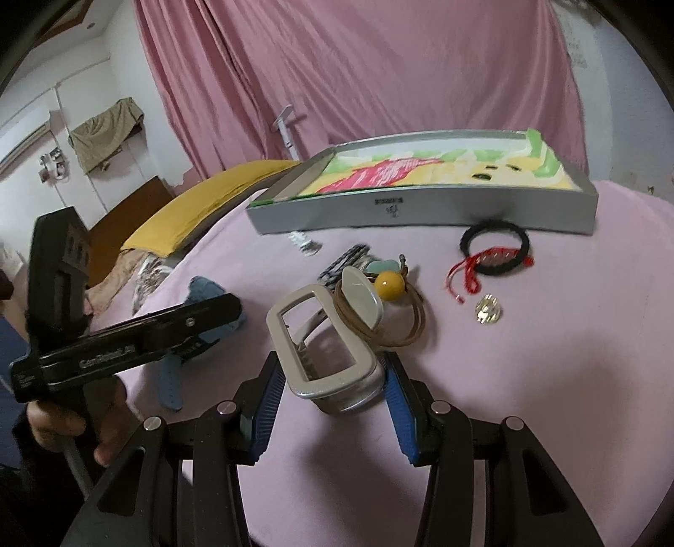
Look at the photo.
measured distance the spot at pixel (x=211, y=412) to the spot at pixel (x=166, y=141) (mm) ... 2564
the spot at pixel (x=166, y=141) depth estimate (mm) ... 1656
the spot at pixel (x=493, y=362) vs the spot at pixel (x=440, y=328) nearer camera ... spot at pixel (x=493, y=362)
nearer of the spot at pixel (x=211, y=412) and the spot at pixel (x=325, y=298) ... spot at pixel (x=211, y=412)
